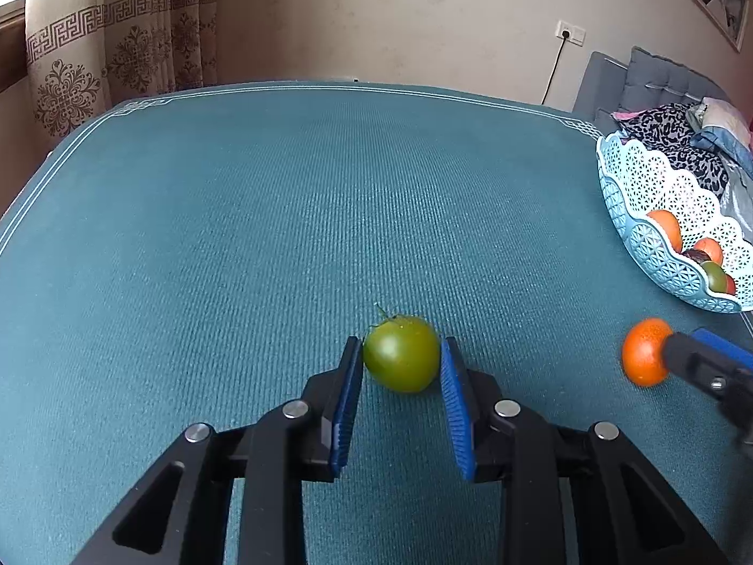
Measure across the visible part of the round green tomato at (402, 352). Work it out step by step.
True size: about 3.0 cm
Opposite edges: (390, 390), (414, 316)
Apparent size = sqrt((414 - 390)^2 + (390 - 316)^2) = 78 px
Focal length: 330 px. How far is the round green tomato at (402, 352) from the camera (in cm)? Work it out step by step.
Depth = focal length * true size / apparent size = 330 * 3.0 / 78 = 12.7 cm
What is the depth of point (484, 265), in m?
0.193
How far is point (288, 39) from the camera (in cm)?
102.1
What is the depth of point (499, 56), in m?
1.217
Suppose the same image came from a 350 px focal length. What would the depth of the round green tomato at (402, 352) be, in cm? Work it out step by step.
Depth = focal length * true size / apparent size = 350 * 3.0 / 78 = 13.5 cm
